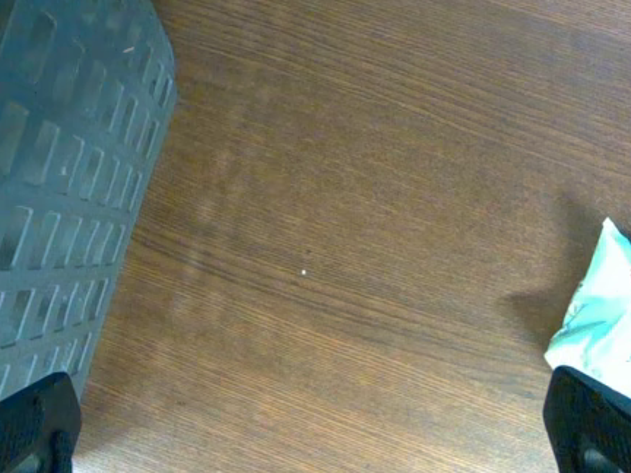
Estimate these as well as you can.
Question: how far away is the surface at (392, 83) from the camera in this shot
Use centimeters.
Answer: 36.2cm

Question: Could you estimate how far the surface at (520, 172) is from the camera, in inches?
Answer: 13.8in

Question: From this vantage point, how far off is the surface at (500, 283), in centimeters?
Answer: 34.4cm

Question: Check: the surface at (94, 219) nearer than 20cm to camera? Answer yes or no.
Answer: no

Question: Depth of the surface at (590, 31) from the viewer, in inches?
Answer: 14.1in

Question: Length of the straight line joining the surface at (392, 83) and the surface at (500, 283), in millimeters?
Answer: 170mm

